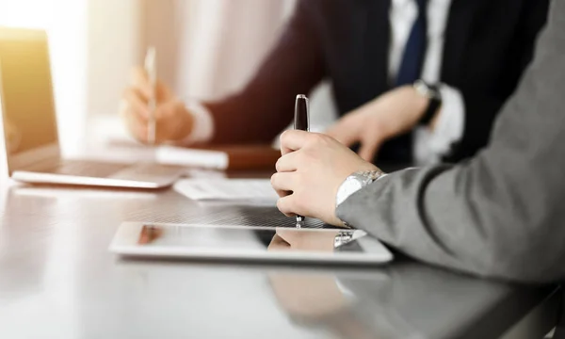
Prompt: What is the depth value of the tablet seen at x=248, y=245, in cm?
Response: About 90.7 centimetres from the camera.

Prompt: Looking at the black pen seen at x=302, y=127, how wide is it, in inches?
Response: Looks like 0.5 inches.

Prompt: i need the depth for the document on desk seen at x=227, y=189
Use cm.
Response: The document on desk seen at x=227, y=189 sits about 118.0 centimetres away.

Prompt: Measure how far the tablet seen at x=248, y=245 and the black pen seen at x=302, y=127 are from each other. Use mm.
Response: About 172 millimetres apart.

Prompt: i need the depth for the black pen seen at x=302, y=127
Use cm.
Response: Approximately 103.1 centimetres.

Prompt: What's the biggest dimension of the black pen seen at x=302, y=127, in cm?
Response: 13.0 centimetres or so.

